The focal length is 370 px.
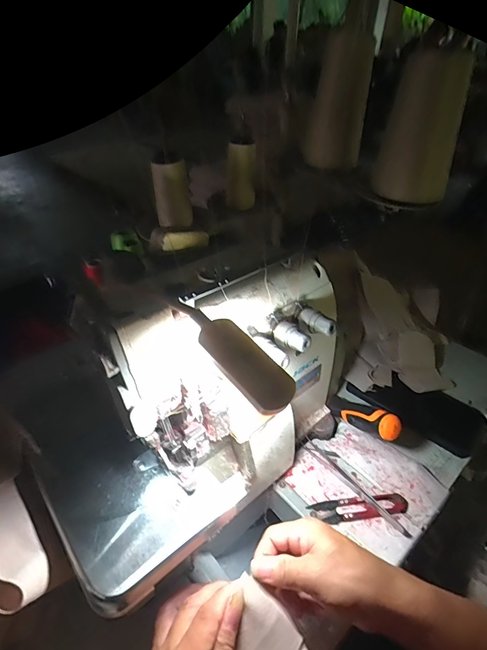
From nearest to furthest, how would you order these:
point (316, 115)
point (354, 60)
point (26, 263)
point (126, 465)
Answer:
point (126, 465)
point (354, 60)
point (316, 115)
point (26, 263)

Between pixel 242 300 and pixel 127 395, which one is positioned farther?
pixel 242 300

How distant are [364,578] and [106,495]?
204 mm

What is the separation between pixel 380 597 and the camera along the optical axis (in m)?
0.259

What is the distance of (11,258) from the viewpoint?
2.032 metres

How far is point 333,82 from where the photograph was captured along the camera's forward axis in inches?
20.64

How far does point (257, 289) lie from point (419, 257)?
0.409m

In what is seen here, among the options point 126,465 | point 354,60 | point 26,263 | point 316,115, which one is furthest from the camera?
point 26,263

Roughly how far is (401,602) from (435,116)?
1.614ft

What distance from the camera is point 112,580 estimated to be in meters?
0.254

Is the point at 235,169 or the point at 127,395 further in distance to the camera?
the point at 235,169

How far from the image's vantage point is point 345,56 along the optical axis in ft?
1.625

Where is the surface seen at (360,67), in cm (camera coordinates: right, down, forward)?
(15.6, -34.2, 49.7)

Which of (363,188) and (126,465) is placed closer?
(126,465)

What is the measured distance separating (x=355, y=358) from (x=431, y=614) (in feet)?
1.134

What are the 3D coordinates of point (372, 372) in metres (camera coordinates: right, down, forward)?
(0.185, 0.067, 0.536)

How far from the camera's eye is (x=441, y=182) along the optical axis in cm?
50.7

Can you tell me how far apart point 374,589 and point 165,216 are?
51.2 centimetres

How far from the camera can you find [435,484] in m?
0.423

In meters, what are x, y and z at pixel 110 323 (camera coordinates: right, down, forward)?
(-0.092, -0.001, 0.258)

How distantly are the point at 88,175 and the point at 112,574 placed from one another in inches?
108.24

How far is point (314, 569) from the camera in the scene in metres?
0.275

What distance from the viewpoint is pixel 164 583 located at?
33.9 cm
